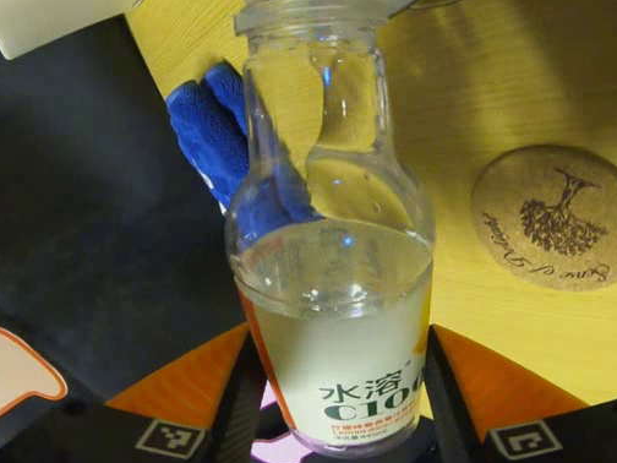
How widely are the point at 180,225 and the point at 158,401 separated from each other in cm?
38.7

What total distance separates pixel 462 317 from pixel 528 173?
0.553 feet

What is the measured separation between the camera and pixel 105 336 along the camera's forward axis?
407 millimetres

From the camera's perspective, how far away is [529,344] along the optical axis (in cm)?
24.6

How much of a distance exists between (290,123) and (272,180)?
0.053ft

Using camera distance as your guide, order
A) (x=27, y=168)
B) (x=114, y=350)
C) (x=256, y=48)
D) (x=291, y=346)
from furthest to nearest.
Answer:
(x=114, y=350), (x=27, y=168), (x=291, y=346), (x=256, y=48)

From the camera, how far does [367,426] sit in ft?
0.39

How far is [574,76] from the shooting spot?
11.0cm

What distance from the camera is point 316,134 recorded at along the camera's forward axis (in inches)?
3.38

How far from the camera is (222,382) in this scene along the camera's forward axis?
4.32 inches

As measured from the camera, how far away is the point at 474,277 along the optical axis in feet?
0.78

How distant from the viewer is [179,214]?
459 mm

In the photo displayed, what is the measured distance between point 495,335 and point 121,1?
0.46 metres

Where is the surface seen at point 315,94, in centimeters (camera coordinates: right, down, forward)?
(0.1, -3.4, 8.2)

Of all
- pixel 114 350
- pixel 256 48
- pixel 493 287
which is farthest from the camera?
pixel 114 350

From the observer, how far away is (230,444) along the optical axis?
0.293ft

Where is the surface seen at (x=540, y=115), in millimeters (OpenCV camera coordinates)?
(95, -51, 133)

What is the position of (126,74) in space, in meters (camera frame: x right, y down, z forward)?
(-0.225, -0.202, 0.399)

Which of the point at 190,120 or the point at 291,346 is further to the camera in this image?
the point at 190,120

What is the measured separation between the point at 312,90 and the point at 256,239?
4.3cm

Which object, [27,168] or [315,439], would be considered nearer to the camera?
[315,439]

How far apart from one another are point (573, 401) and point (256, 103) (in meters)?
0.12
